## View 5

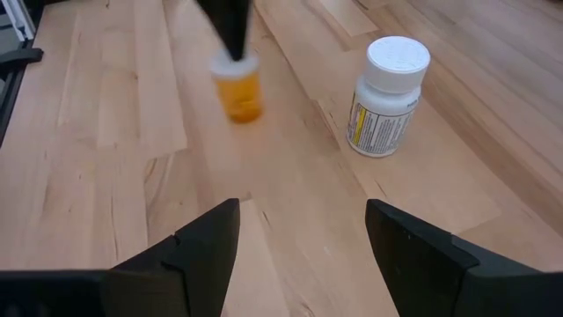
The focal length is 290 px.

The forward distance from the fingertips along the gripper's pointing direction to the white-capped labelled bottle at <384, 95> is 0.117 m.
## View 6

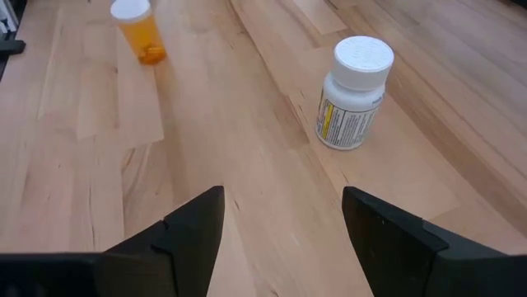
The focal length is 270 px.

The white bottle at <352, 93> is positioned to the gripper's right.
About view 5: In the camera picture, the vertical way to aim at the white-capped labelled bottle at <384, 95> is up.
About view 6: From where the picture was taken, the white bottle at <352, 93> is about 0.206 m away.
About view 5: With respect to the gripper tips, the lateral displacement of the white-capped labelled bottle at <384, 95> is 0.066 m right.
